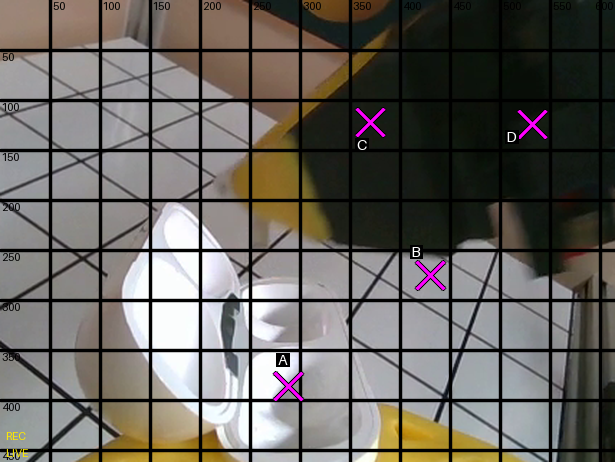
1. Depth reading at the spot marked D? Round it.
Approx. 0.12 meters
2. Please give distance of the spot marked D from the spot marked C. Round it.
Approx. 0.04 meters
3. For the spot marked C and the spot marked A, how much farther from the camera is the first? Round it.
Approx. 0.06 meters
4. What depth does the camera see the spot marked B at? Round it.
Approx. 0.61 meters
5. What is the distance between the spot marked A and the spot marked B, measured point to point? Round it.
Approx. 0.54 meters
